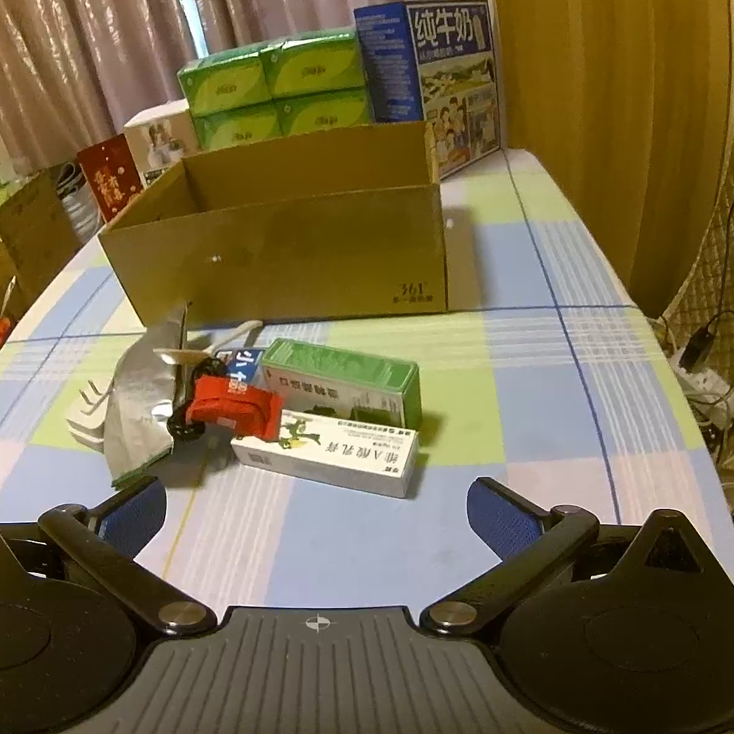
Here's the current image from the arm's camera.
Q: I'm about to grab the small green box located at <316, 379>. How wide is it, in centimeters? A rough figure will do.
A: About 5 centimeters across.
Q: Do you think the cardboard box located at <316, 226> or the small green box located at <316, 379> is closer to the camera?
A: Pretty sure it's the small green box.
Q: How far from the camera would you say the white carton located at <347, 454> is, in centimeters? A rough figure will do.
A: 30 centimeters, roughly.
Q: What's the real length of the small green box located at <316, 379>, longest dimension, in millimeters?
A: It measures roughly 116 millimeters.
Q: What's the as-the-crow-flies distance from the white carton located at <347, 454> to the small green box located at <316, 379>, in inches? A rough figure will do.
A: They're about 2 inches apart.
